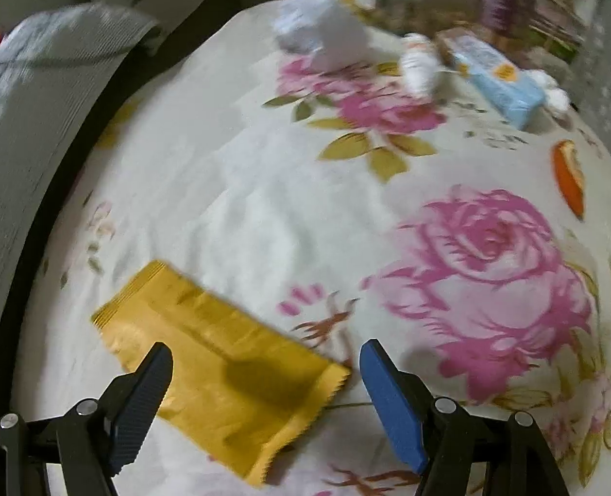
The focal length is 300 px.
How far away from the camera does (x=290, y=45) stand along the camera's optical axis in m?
0.228

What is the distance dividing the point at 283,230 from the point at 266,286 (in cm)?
3.6

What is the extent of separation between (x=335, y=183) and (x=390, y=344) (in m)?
0.106

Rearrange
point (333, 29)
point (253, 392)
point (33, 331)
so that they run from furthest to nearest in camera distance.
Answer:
1. point (333, 29)
2. point (33, 331)
3. point (253, 392)

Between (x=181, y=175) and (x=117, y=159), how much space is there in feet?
0.261

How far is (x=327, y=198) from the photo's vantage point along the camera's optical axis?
0.616ft

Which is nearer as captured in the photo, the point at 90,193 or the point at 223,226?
the point at 223,226

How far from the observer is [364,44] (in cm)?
23.2

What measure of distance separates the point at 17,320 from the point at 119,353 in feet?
0.436

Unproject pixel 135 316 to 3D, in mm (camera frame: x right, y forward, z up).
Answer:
(-92, 141, -37)

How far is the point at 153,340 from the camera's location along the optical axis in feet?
0.445

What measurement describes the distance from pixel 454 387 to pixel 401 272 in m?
0.072

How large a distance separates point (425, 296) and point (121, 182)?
9.24 inches

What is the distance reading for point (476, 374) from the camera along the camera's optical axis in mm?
139

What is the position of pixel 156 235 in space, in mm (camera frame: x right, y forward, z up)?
(-98, 182, 9)

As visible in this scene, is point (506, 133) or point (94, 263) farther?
point (506, 133)

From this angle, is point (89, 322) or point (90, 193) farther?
point (90, 193)

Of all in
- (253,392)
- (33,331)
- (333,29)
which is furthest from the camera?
(333,29)

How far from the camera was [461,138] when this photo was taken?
212 mm

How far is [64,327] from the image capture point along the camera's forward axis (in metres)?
0.154

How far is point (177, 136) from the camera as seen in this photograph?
0.729 feet

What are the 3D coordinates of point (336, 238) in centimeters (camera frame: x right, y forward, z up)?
(1.8, 17.6, 0.6)

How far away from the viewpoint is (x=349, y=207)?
0.606ft
